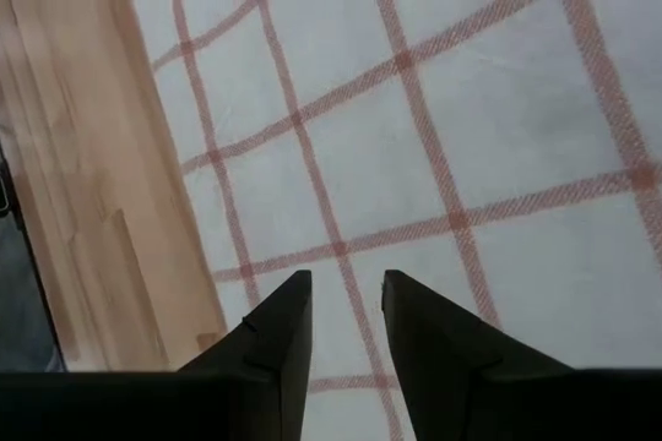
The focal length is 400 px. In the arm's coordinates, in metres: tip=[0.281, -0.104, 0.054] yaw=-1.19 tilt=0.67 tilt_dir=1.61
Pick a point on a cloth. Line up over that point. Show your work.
Cloth: at (454, 141)
Spot straight below the gripper: (434, 249)
Offset right in the image ~ 0.006 m
Offset up in the image ~ 0.043 m
Image right, in the arm's axes = (cos(yaw), sin(yaw)) = (cos(-1.19), sin(-1.19)) = (0.372, -0.928)
Image up, in the arm's axes = (-sin(yaw), cos(yaw)) = (0.928, 0.372)
Move = offset right * image right + offset up * image up = 0.006 * (0.372, -0.928) + 0.043 * (0.928, 0.372) = (0.042, 0.010) m
Goal = tip + move = (0.281, -0.104) + (0.042, 0.010) = (0.323, -0.094) m
Length of the move = sqrt(0.042**2 + 0.010**2) = 0.043 m
Lined up before the move (within 0.02 m)? 0.043 >= 0.02, so no
